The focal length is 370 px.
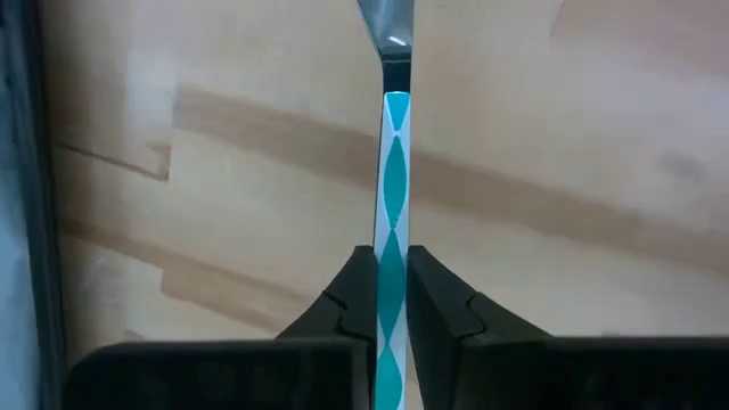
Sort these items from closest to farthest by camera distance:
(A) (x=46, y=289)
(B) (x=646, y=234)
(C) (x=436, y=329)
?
(C) (x=436, y=329)
(B) (x=646, y=234)
(A) (x=46, y=289)

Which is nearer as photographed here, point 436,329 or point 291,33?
point 436,329

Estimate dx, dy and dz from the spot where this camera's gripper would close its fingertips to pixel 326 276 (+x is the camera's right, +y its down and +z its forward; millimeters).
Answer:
(-27, 12, 52)

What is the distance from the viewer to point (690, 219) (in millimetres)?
126

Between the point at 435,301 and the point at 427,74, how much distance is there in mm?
87

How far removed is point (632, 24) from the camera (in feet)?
0.38

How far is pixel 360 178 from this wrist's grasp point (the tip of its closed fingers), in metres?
0.05

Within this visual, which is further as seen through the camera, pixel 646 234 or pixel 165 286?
pixel 165 286

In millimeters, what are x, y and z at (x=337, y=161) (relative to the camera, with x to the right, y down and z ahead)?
(-10, -18, 147)

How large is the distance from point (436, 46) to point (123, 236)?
0.17 m

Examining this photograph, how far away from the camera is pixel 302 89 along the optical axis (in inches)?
5.63

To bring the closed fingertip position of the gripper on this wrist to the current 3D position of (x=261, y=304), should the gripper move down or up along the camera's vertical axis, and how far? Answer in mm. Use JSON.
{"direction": "down", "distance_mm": 28}

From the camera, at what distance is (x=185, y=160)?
16.2 centimetres

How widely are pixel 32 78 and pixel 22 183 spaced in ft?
0.16

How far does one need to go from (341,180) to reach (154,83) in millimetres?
90

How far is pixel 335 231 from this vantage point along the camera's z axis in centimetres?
15.5

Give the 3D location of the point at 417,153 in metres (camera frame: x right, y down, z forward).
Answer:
(0.020, -0.020, 0.139)

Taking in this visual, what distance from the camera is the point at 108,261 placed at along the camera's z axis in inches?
7.25

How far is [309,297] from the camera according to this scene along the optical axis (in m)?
0.17

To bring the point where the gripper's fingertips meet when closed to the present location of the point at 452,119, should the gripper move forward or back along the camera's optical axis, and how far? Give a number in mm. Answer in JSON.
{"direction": "forward", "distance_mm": 24}

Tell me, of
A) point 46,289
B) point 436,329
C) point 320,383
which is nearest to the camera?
point 320,383

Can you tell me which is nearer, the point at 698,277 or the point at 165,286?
the point at 698,277

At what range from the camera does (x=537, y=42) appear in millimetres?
122

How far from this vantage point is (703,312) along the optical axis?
0.437ft

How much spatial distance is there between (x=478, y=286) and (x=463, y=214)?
0.03 metres

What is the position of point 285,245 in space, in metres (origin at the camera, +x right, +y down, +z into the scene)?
(-0.034, 0.017, 0.162)

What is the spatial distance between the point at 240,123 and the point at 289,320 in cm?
9.0
